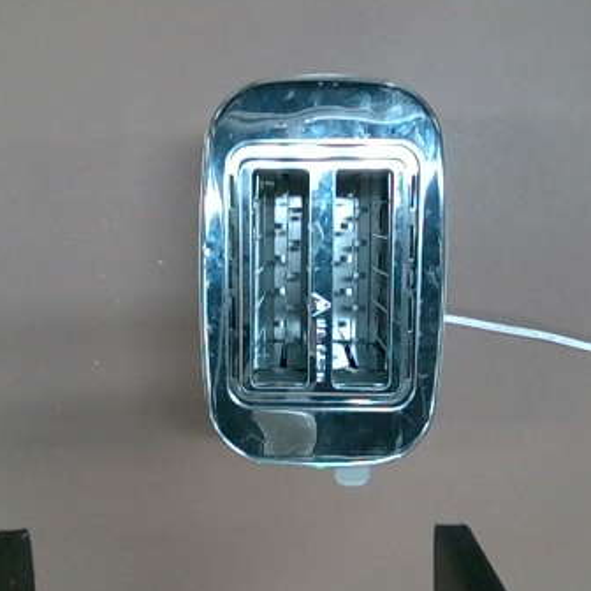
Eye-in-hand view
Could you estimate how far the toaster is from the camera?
43.0 centimeters
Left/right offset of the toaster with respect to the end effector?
right: 4.0 centimeters
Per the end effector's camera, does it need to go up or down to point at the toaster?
up
